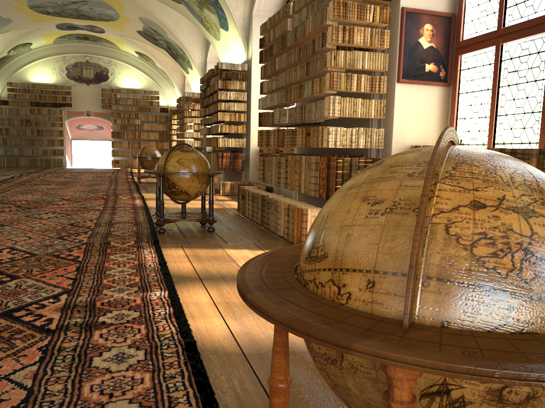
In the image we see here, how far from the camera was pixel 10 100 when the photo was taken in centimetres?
2694

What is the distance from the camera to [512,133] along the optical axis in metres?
5.72

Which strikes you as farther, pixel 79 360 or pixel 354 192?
pixel 79 360

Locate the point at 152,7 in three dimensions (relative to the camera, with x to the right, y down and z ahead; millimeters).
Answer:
(-4786, -8240, 18819)

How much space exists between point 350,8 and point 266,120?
3311 mm

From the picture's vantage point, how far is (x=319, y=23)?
6.58m

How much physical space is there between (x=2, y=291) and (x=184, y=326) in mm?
1910

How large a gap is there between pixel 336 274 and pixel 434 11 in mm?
6400

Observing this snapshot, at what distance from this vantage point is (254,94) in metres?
13.9

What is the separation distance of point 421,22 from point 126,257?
16.5ft

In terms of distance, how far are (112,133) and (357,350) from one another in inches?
1181

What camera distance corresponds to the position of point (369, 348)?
36.7 inches

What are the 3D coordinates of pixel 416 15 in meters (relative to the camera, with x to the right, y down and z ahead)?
(1.98, -2.73, 6.48)

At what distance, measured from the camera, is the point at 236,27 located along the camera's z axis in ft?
45.3

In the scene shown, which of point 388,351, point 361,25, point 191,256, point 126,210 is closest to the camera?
point 388,351

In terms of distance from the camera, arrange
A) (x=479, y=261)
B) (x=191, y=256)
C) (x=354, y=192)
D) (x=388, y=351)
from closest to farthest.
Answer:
(x=388, y=351) → (x=479, y=261) → (x=354, y=192) → (x=191, y=256)

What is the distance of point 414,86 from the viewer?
6628 millimetres

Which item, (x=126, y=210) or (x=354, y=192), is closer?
(x=354, y=192)

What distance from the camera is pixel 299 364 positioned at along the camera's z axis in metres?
3.03

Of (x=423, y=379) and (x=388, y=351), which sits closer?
(x=388, y=351)

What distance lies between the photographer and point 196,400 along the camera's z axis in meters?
2.51

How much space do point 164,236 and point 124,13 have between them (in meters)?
17.1

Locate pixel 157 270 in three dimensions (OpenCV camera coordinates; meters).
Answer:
(-1.25, 0.62, 5.14)
